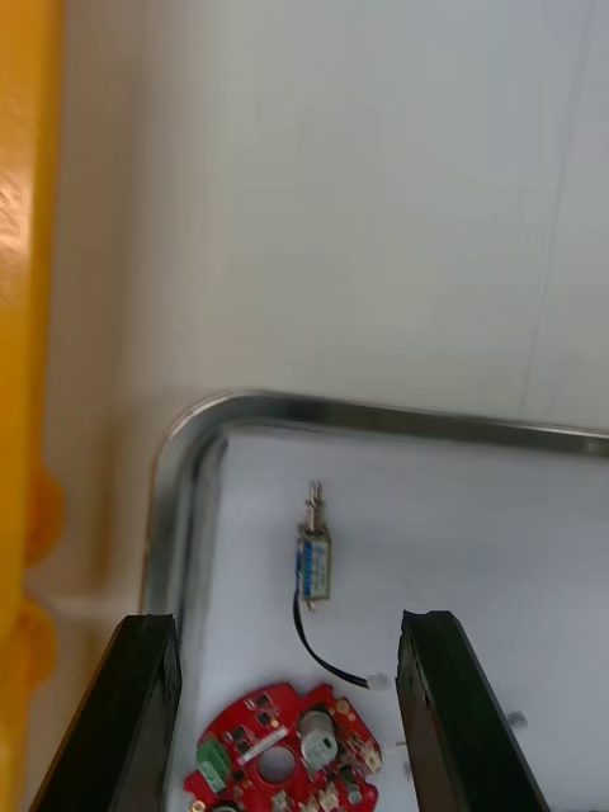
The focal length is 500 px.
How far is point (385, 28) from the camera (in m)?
0.214
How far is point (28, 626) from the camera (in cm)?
21.8
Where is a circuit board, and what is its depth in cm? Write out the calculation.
Position in the image: (281, 761)
Endpoints: (198, 747), (378, 747)
Size in pixels = 378 - 198 = 180 px
True size ~ 8.7 cm
Distance = focal length * true size / size in pixels = 500 * 8.7 / 180 = 24.2 cm
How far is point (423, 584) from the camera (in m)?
0.245
